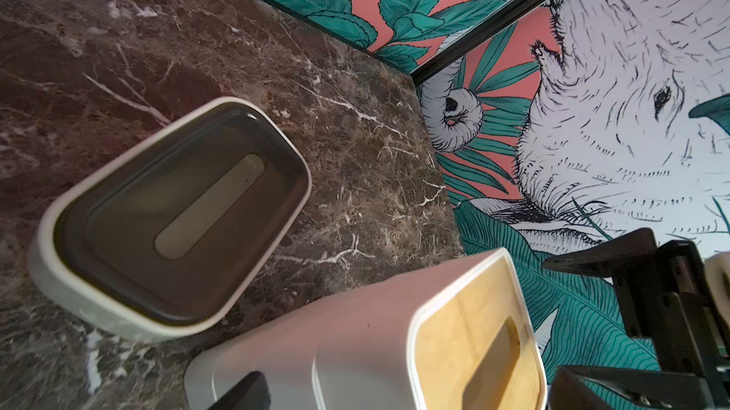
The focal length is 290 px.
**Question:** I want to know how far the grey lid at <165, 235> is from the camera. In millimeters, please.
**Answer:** 212

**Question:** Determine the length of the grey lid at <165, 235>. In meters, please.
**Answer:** 0.186

